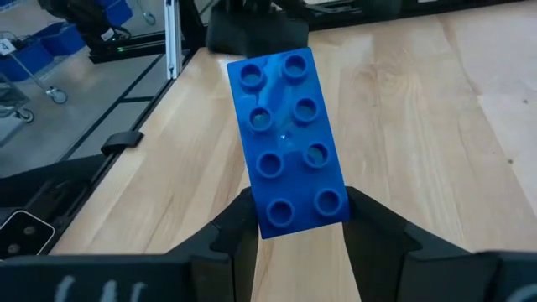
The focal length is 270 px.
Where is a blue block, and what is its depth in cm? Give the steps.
Location: (299, 192)
Opposite edges: (270, 55), (307, 228)
Size in pixels = √((307 - 270)² + (228 - 55)²) = 177 px
Physical size ≈ 6.4 cm
Depth = focal length × physical size / size in pixels = 270 × 6.4 / 177 = 9.8 cm
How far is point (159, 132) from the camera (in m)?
0.369
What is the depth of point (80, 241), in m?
0.271
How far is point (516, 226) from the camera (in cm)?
18.5
